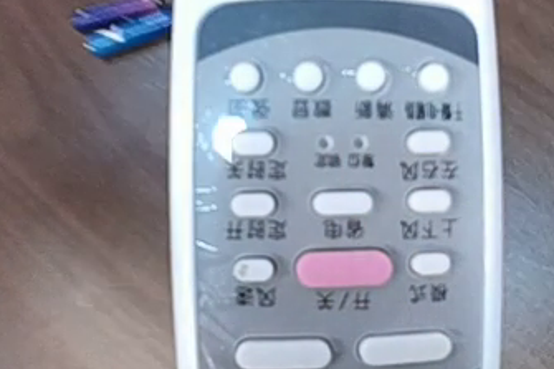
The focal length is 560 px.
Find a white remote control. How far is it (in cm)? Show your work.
Pixel: (336, 90)
Edges: (171, 200), (500, 200)
Apparent span = 500 - 171 = 329 px
Physical span ~ 5.0 cm
Distance from the camera = focal length * physical span / apparent span = 560 * 5.0 / 329 = 8.5 cm
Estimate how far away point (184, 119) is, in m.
0.081
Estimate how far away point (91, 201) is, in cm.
22.1
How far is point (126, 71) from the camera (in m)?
0.232
